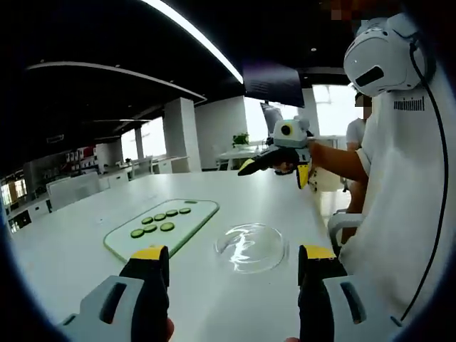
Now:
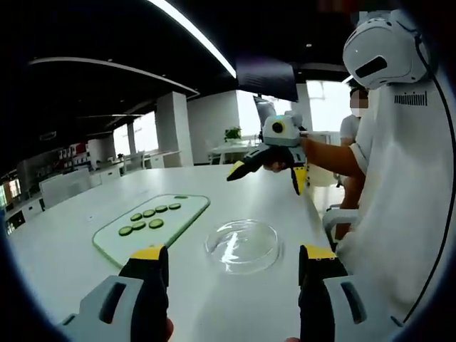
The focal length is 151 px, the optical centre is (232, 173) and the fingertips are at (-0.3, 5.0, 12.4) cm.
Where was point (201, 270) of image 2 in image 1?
[211, 270]
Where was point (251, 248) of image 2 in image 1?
[259, 249]
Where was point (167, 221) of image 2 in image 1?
[177, 225]
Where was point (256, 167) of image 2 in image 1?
[265, 166]
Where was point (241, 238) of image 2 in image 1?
[249, 241]
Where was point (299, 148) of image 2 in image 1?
[306, 149]
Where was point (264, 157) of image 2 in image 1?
[273, 157]
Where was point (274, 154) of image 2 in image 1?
[283, 156]
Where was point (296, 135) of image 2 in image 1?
[303, 137]
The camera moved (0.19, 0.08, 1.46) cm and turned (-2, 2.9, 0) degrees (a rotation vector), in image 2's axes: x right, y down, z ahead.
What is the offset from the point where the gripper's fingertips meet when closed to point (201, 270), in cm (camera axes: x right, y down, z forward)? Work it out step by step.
Match in image 1: (211, 270)
Lens distortion: too large to triangulate
Depth ≈ 16.3 cm
Right of the camera ≈ -3.9 cm
Down from the camera ≈ 12.4 cm
From the fingertips = (right, down, depth) - fingertips = (-3.9, 12.4, 16.3) - (-0.3, 5.0, 12.4) = (-3.6, 7.4, 3.9) cm
Between the fingers? no
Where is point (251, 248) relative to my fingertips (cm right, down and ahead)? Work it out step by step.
Match in image 1: (259, 249)
Lens distortion: small
Without the rotation = (259, 249) rotated by (2, -2.9, 0) degrees = (251, 242)
Disparity in y = 242 - 248 = -6 px, too small to triangulate
Depth ≈ 19.9 cm
Right of the camera ≈ 2.8 cm
Down from the camera ≈ 10.8 cm
From the fingertips = (right, down, depth) - fingertips = (2.8, 10.8, 19.9) - (-0.3, 5.0, 12.4) = (3.1, 5.8, 7.5) cm
Between the fingers? no
